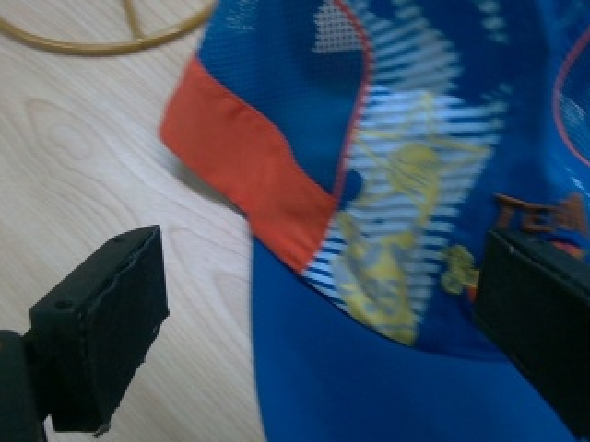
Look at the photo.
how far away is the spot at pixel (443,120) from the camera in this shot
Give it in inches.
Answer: 4.4
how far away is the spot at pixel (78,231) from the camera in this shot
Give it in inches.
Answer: 6.5
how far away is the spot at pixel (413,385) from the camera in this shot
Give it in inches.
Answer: 5.7
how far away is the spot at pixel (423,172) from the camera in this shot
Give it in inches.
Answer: 4.6
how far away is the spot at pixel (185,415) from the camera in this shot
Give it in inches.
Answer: 5.6
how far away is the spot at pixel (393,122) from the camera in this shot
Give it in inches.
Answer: 4.7
